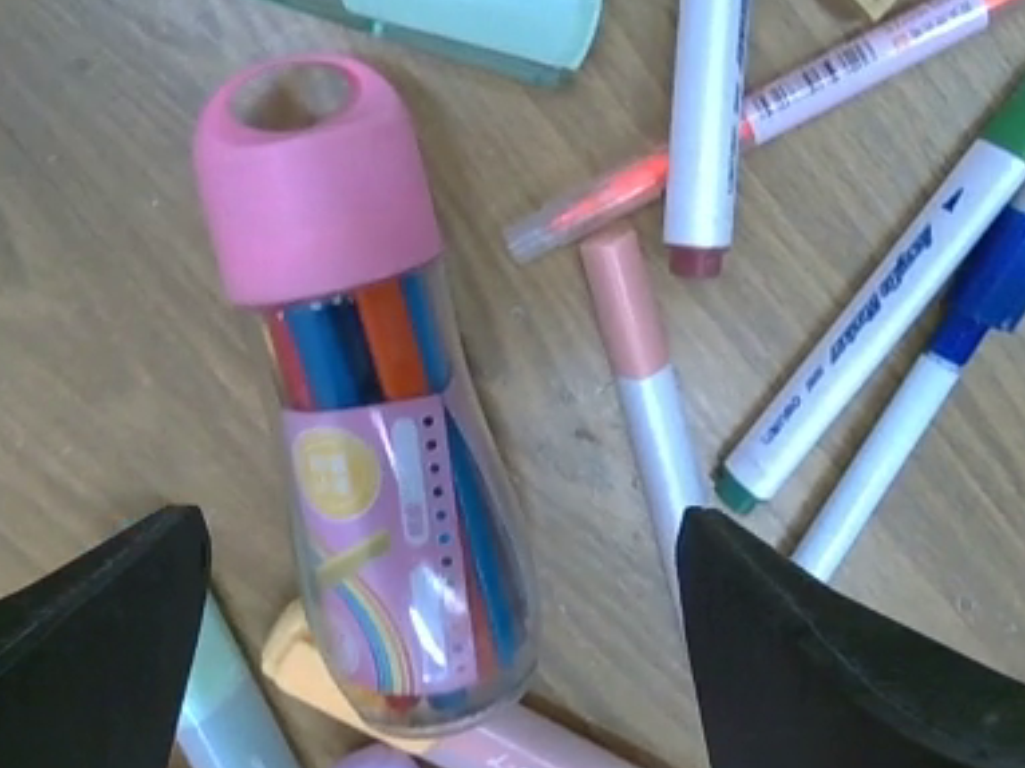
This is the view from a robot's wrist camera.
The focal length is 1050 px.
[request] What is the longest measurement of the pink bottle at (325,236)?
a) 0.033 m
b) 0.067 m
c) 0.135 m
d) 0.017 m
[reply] c) 0.135 m
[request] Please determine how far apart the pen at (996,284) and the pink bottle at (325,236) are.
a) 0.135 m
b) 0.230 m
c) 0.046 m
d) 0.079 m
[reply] a) 0.135 m
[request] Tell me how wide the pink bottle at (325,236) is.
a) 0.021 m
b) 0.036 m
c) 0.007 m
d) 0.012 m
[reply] b) 0.036 m
